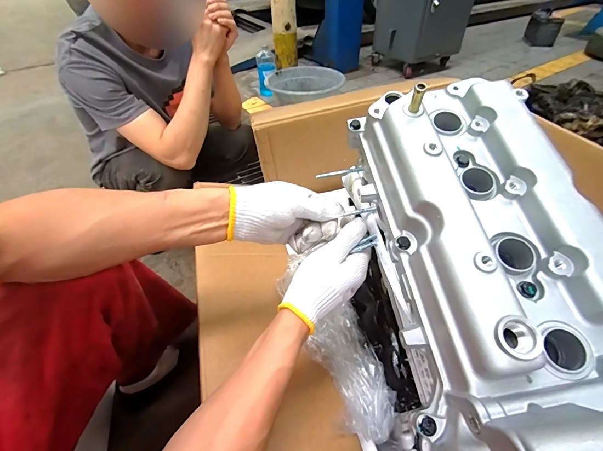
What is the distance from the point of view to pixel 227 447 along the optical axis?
299mm

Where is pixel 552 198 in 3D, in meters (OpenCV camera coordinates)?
(0.208, -0.022, 0.255)

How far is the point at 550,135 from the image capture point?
59.9 cm

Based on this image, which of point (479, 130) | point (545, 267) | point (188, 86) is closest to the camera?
point (545, 267)

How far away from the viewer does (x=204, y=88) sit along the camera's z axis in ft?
2.377

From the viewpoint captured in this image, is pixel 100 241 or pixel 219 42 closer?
pixel 100 241

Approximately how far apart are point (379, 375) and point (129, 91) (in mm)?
792

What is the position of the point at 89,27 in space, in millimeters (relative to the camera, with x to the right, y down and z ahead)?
(-479, -448, 698)

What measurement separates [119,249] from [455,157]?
0.371 metres

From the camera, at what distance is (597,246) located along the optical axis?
23.1 centimetres

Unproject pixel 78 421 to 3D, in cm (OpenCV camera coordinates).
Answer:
(-29.2, 25.7, 40.3)

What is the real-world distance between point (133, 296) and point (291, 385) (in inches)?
10.70

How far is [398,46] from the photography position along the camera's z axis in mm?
2149

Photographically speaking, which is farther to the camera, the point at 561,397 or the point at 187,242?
the point at 187,242

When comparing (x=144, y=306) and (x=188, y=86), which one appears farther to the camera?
(x=188, y=86)

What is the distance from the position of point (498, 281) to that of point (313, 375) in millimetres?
324

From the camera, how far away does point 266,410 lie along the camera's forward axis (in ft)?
1.059

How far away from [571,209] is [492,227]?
2.19 inches

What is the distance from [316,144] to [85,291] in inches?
23.84

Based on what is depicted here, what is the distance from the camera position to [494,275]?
0.226m

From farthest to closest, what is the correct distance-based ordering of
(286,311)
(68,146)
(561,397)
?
1. (68,146)
2. (286,311)
3. (561,397)

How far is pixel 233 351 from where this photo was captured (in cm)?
46.5

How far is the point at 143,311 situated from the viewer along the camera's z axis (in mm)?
505
